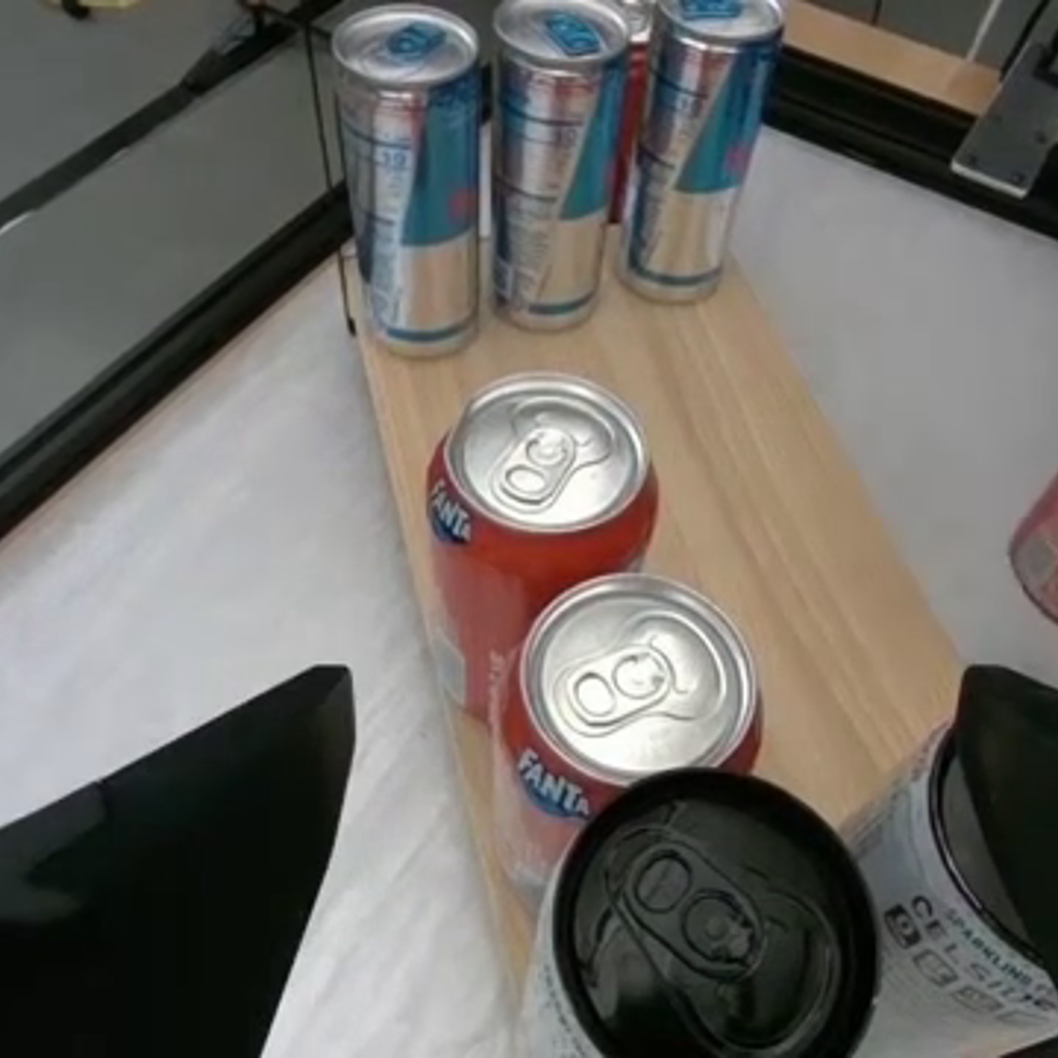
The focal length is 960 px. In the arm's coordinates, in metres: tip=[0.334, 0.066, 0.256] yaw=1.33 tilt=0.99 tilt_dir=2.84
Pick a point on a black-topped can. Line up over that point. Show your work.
Black-topped can: pixel (706, 953)
Spot straight below the gripper: (587, 871)
Gap right in the picture ≈ 0.019 m
Gap up in the picture ≈ -0.013 m
Picture right, in the arm's axes = (cos(yaw), sin(yaw)) = (cos(1.33), sin(1.33)) = (0.238, 0.971)
Picture up, in the arm's axes = (-sin(yaw), cos(yaw)) = (-0.971, 0.238)
Move = gap right × picture right + gap up × picture up = 0.019 × (0.238, 0.971) + (-0.013) × (-0.971, 0.238) = (0.017, 0.015) m
Target = tip + move = (0.334, 0.066) + (0.017, 0.015) = (0.351, 0.081) m
Distance to move = √(0.017² + 0.015²) = 0.023 m
Lined up already (within 0.02 m)? 0.023 ≥ 0.02, so no
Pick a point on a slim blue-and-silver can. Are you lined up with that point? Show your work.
Slim blue-and-silver can: pixel (407, 48)
Spot straight below the gripper: (587, 871)
Gap right in the picture ≈ -0.059 m
Gap up in the picture ≈ 0.290 m
Picture right, in the arm's axes = (cos(yaw), sin(yaw)) = (cos(1.33), sin(1.33)) = (0.238, 0.971)
Picture up, in the arm's axes = (-sin(yaw), cos(yaw)) = (-0.971, 0.238)
Move = gap right × picture right + gap up × picture up = -0.059 × (0.238, 0.971) + 0.290 × (-0.971, 0.238) = (-0.296, 0.012) m
Target = tip + move = (0.334, 0.066) + (-0.296, 0.012) = (0.038, 0.078) m
Distance to move = √((-0.296)² + 0.012²) = 0.296 m
Lined up (within 0.02 m)? 0.296 ≥ 0.02, so no
